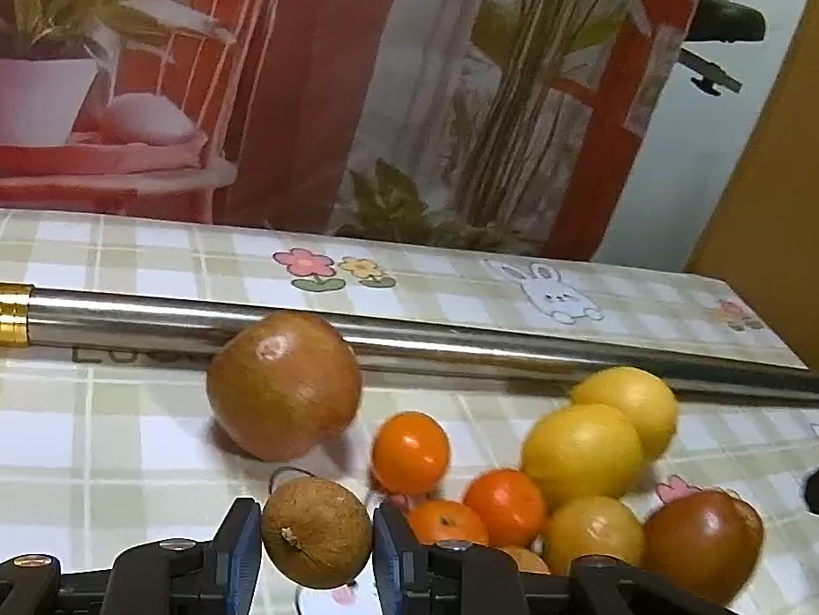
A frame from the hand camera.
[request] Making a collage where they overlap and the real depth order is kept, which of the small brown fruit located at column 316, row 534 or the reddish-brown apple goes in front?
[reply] The small brown fruit.
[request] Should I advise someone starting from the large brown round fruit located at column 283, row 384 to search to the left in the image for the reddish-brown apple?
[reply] No.
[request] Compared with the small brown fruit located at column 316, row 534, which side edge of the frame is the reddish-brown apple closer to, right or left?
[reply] Right.
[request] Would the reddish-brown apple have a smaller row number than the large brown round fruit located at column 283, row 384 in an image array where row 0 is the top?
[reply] No.
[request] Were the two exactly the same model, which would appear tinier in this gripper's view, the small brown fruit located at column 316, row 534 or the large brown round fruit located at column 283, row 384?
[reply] The large brown round fruit.
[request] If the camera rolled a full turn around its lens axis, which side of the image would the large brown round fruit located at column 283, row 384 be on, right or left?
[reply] Left.
